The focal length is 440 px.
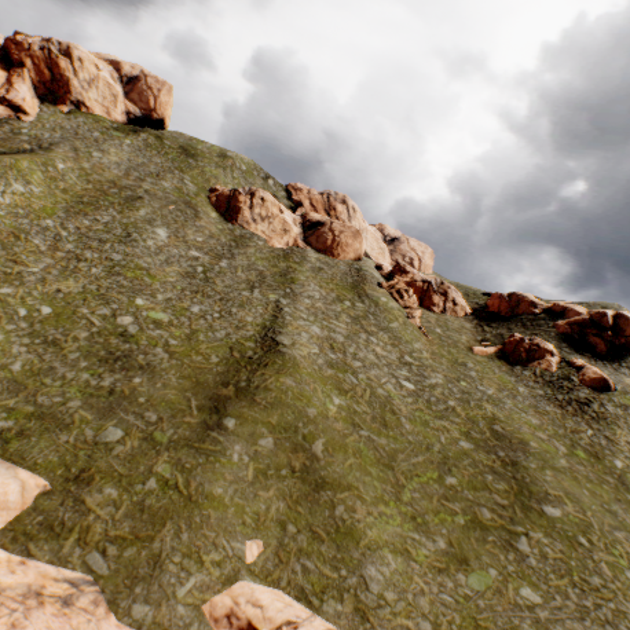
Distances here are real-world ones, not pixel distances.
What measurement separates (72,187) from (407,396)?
4564 centimetres

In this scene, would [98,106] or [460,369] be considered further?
[98,106]

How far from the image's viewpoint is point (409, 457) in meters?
30.9

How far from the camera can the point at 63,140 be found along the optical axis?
62.5 metres

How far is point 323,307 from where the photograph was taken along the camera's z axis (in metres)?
47.9

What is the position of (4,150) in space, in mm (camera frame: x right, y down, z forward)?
(-37973, -20397, 54567)

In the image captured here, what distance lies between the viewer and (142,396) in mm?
29747

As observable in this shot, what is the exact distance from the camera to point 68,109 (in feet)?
234

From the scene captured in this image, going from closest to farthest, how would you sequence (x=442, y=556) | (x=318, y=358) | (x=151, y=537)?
(x=151, y=537) → (x=442, y=556) → (x=318, y=358)

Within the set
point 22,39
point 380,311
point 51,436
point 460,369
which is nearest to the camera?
point 51,436

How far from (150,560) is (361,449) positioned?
14177 mm

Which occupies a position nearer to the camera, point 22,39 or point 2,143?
point 2,143

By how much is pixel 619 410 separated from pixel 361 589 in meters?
33.8

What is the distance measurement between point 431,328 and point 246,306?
23.9 meters

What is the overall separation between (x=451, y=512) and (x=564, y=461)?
1293cm

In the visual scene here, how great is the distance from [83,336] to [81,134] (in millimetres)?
47119

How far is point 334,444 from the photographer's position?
29439mm

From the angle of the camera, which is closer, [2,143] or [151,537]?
[151,537]

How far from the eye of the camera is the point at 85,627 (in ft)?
53.4

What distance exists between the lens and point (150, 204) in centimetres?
5706

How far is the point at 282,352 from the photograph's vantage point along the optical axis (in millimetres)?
36781

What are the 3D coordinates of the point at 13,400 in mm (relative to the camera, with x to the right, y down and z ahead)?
(-17565, 4872, 27380)

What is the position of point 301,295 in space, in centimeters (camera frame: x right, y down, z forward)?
(-132, -237, 4884)
